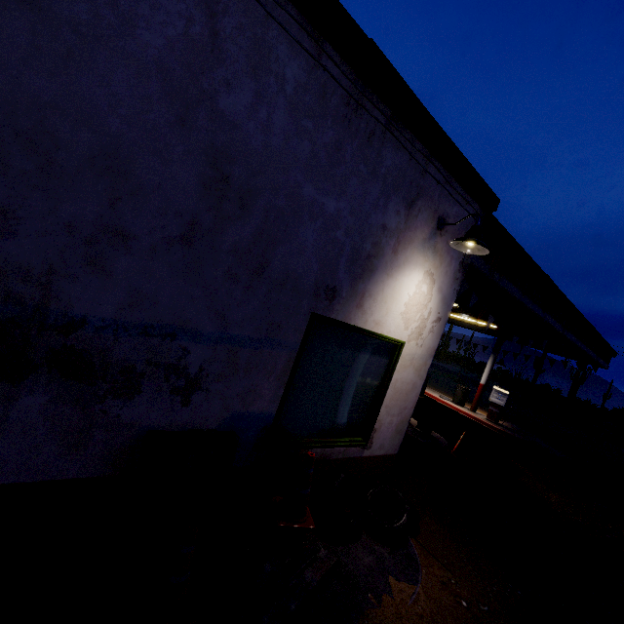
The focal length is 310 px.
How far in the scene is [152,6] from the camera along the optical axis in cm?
197

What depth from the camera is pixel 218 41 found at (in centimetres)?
223

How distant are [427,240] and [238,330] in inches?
109

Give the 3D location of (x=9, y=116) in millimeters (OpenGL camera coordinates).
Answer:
(-1687, 1089, -1738)

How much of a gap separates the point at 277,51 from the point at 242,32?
296mm

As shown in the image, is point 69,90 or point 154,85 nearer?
point 69,90

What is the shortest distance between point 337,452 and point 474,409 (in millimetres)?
12809

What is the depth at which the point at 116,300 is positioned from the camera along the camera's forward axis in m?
2.25

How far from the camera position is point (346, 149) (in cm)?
307

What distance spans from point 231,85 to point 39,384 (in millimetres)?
2528

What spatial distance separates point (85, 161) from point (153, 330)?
1.20 meters

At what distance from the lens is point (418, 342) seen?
4.59 metres

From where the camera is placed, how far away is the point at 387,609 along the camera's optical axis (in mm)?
3113

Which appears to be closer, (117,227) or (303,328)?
(117,227)

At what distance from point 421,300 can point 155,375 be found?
343 cm

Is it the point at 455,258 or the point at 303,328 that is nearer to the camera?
the point at 303,328

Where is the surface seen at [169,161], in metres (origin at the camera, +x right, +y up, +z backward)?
(-1.02, 1.08, -2.23)

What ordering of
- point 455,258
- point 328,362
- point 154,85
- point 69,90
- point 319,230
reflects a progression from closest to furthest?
1. point 69,90
2. point 154,85
3. point 319,230
4. point 328,362
5. point 455,258

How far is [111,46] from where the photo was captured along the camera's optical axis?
1910 millimetres

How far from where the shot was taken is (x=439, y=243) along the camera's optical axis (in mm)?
4297

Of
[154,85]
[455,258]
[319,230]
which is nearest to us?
[154,85]

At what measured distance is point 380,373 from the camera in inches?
171

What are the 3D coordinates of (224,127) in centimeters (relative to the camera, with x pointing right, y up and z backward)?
(-67, 141, -238)
